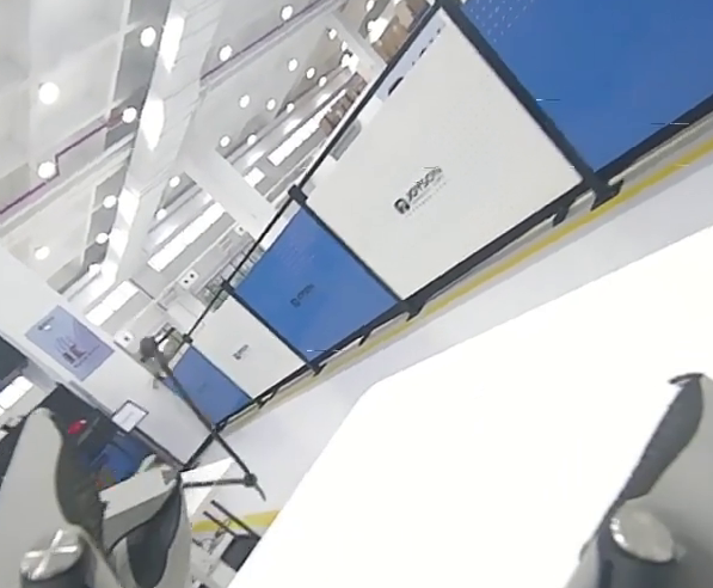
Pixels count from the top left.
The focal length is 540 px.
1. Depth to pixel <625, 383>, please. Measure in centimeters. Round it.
36 cm
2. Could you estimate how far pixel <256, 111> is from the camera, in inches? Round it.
242 in
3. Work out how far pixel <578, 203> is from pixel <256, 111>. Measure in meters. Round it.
4.54 m
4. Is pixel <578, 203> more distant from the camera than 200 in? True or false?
False
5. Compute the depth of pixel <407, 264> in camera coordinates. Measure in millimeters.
3069 mm
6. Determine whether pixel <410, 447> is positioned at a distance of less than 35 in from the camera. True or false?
True
